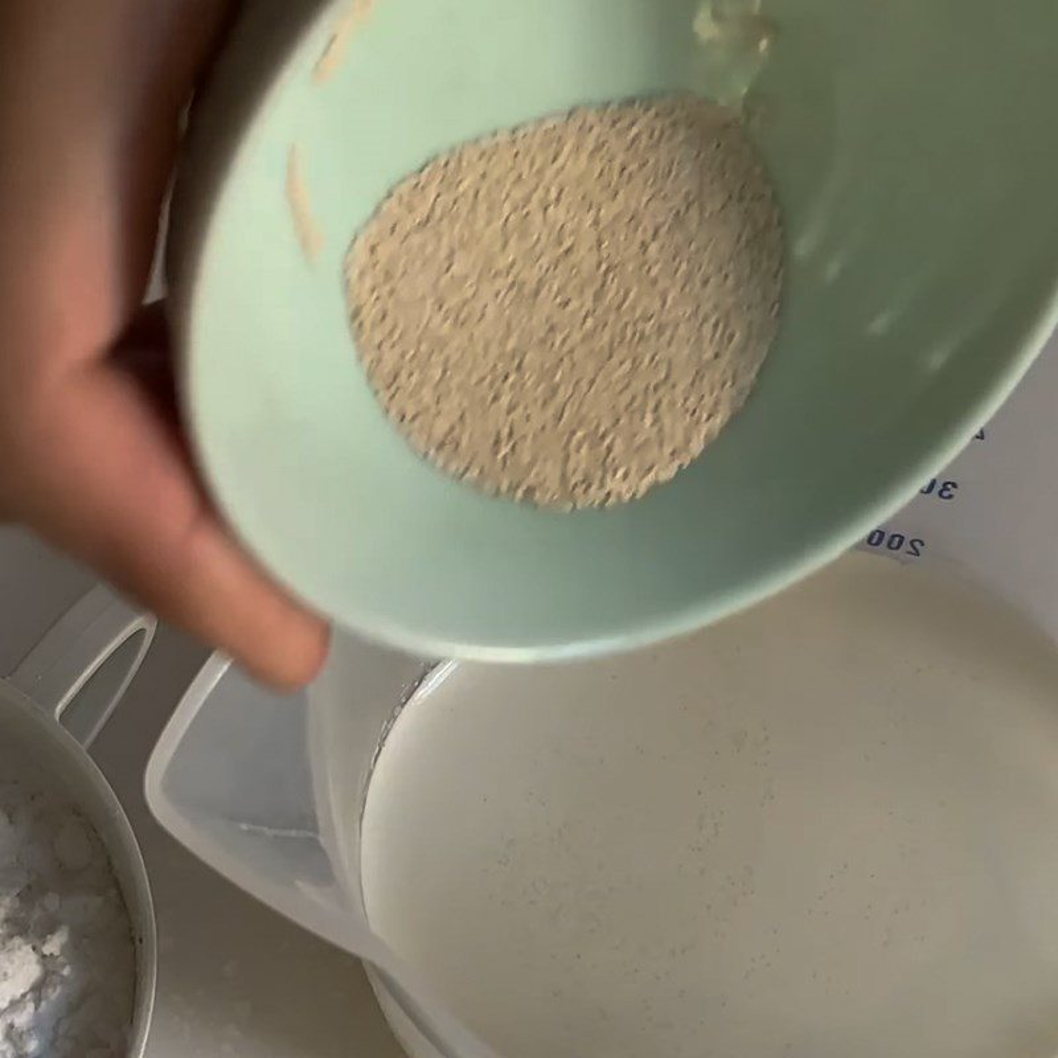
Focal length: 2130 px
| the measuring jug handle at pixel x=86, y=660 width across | 0.017 m |
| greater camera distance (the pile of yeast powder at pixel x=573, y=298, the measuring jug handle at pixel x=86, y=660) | The measuring jug handle |
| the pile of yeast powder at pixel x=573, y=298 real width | 0.052 m |
